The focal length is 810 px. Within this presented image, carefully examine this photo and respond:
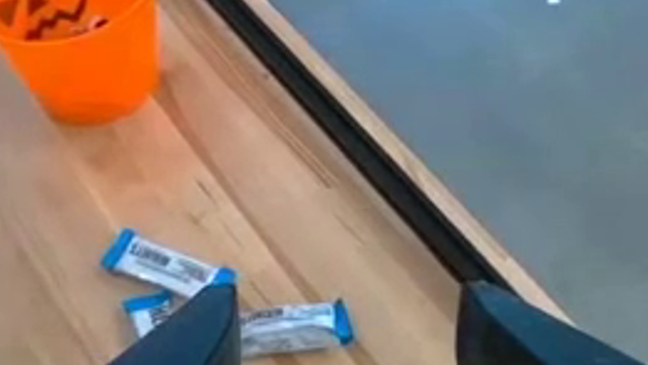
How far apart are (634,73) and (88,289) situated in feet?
5.091

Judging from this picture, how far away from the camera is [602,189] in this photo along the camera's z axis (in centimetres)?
166.0

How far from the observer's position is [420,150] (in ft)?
5.637

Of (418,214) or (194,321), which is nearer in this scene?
(194,321)

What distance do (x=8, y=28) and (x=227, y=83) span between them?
184mm

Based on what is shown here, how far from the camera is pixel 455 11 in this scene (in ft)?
6.374

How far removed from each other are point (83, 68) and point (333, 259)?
0.768ft

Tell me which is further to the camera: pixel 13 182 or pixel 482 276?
pixel 13 182

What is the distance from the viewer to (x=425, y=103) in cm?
179.0

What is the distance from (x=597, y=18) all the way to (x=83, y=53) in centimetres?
159.9

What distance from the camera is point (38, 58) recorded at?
1.890 ft

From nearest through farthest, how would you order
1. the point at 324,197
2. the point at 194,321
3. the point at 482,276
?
1. the point at 194,321
2. the point at 482,276
3. the point at 324,197

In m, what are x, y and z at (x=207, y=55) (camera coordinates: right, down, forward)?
(-0.103, -0.111, 0.704)

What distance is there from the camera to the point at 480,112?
177.1 centimetres

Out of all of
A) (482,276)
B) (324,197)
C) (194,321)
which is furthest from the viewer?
(324,197)

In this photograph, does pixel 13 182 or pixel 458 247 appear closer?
pixel 458 247

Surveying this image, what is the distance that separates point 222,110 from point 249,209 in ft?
0.329

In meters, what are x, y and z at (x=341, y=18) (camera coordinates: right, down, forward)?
(0.040, -0.393, 1.933)

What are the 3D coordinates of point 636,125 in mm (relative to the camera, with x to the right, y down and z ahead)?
(666, -122, 1750)

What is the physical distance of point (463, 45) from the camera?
1.882 m

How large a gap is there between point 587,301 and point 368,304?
41.88 inches

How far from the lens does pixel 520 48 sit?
187.5cm

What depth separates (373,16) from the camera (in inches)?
76.23
